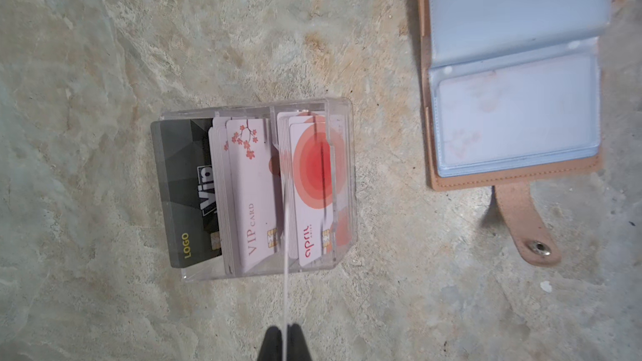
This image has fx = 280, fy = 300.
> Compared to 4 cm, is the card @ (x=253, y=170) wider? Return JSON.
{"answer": false}
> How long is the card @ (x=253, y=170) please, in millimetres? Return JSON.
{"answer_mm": 84}
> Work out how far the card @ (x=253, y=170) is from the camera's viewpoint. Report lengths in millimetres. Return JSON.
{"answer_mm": 170}
